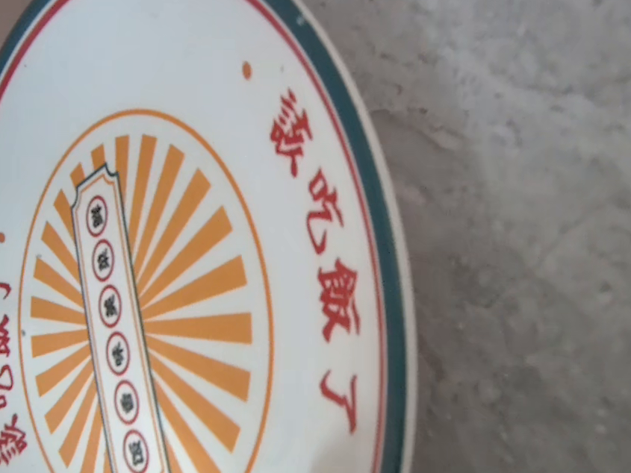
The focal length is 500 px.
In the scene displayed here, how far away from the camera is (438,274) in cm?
9.2

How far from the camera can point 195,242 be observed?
123mm

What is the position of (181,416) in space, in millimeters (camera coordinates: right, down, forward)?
(-33, 42, 125)

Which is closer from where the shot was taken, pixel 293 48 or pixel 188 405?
pixel 293 48

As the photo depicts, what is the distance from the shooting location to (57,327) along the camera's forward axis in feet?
0.519

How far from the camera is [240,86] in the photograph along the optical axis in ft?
0.358

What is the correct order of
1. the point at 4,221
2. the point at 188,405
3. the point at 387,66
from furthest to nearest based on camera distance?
the point at 4,221
the point at 188,405
the point at 387,66

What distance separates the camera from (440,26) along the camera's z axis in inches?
3.73

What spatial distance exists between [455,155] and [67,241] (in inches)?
4.70

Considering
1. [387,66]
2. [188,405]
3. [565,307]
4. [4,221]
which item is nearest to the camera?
[565,307]

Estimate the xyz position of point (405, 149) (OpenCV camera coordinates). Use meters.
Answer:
(0.018, -0.016, 0.098)

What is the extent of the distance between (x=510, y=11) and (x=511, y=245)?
0.038m

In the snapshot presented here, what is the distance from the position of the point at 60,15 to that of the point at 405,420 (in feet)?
0.455

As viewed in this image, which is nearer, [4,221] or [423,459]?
[423,459]

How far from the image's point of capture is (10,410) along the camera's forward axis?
0.170 metres

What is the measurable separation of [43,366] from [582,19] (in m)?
0.168

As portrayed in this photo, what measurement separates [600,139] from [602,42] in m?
0.014

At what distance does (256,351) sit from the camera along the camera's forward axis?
0.109m

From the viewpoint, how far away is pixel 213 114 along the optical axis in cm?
11.7

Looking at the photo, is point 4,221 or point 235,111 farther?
point 4,221

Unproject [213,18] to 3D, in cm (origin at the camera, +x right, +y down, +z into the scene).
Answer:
(-2.2, -4.4, 11.1)

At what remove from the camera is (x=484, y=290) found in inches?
3.44

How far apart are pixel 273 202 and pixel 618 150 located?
0.206 ft
